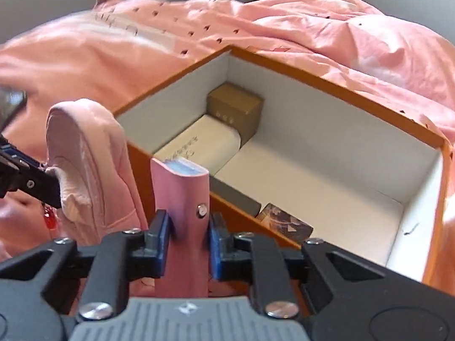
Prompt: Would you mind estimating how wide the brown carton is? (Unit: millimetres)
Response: 75

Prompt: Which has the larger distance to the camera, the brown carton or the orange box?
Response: brown carton

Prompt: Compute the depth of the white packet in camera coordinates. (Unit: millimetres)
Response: 364

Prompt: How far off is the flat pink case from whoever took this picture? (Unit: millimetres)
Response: 127

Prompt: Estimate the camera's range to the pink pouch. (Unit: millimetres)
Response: 158

